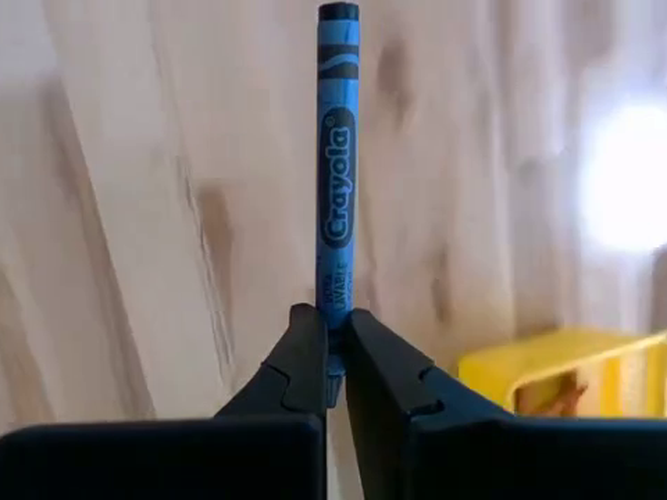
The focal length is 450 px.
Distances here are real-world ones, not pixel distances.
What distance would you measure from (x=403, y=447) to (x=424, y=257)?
20.5 centimetres

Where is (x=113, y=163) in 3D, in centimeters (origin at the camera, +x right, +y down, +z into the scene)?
(-9.8, -3.9, 19.3)

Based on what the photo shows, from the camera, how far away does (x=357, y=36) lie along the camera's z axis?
88 mm

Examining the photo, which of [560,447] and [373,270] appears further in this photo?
[373,270]

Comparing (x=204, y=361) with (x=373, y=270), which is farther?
(x=373, y=270)

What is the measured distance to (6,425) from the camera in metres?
0.196

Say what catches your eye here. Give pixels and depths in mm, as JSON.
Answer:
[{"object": "blue crayon", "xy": [335, 154], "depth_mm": 90}]

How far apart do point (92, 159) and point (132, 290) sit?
6.3 cm

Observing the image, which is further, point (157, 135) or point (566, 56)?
point (566, 56)

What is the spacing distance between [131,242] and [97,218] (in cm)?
1.8

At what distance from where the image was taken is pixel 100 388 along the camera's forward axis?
0.208 meters

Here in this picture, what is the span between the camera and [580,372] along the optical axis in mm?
306

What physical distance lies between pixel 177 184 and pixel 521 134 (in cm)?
19.6

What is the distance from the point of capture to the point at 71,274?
19.5 cm

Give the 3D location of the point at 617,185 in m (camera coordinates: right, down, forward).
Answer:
(0.183, -0.042, 0.304)

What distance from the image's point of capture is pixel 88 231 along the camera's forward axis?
0.195 metres

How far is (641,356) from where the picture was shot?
27.2cm

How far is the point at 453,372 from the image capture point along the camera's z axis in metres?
0.282
